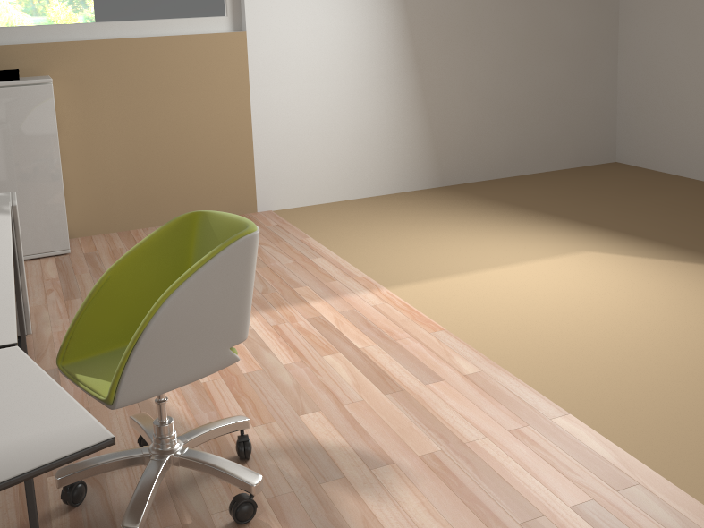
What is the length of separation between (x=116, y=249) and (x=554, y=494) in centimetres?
334

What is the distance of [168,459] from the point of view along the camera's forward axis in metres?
2.39

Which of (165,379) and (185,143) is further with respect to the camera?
(185,143)

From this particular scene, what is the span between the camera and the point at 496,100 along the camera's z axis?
20.6ft

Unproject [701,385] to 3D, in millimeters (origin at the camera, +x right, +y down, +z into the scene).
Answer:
(1285, 435, 3048)

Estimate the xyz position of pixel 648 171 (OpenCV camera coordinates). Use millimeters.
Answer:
(2439, -767, 6546)

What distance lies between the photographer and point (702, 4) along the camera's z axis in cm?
578

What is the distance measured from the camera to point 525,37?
624cm

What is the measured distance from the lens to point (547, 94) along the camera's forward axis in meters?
6.47

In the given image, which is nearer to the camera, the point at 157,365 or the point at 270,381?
the point at 157,365

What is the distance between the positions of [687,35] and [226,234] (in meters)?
4.92

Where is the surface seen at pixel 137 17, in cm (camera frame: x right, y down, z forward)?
(-145, -165, 509)

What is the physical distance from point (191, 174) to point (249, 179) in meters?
0.42

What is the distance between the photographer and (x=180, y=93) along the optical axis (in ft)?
17.2

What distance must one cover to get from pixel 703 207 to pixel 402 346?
3019mm

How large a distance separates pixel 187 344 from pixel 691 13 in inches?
206

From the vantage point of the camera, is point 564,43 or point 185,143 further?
point 564,43

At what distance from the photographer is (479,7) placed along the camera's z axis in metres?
5.99

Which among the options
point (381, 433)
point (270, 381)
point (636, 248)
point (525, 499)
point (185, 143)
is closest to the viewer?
point (525, 499)

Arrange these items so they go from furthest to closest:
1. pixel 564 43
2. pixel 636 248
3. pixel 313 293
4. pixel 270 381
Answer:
pixel 564 43 → pixel 636 248 → pixel 313 293 → pixel 270 381

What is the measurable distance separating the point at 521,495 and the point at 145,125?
371 centimetres

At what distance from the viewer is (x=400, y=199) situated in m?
5.96

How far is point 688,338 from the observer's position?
3.43 metres
